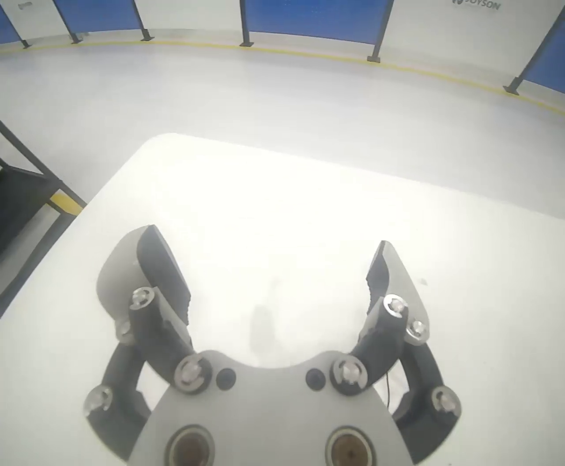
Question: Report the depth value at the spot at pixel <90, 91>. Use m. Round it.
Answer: 2.12

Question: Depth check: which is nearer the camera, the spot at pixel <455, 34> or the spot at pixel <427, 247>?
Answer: spot at pixel <427, 247>

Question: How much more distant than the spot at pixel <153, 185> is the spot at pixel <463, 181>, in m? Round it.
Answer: 0.99

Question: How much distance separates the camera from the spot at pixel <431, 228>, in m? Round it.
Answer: 0.31

